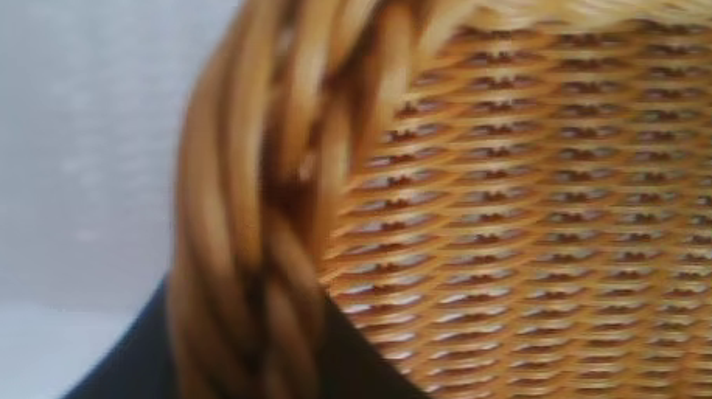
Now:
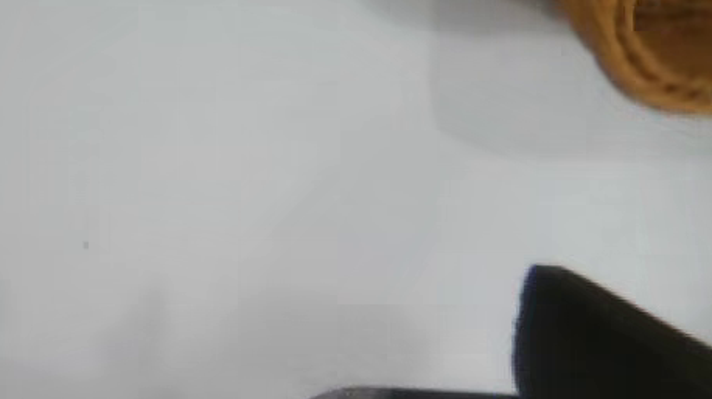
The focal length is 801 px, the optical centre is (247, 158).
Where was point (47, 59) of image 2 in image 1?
out of view
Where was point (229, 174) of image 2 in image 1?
out of view
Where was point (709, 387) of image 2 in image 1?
on the gripper
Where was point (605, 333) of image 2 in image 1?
on the gripper
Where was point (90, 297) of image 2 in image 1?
out of view
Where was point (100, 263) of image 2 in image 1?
out of view
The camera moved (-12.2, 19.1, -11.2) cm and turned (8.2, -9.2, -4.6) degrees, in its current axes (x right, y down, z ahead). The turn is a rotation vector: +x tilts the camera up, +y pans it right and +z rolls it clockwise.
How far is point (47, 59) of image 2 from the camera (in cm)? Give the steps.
In image 1: out of view, so can't triangulate
Estimated depth ≈ 33.8 cm
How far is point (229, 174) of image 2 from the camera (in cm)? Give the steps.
In image 1: out of view, so can't triangulate
Estimated depth ≈ 35.3 cm
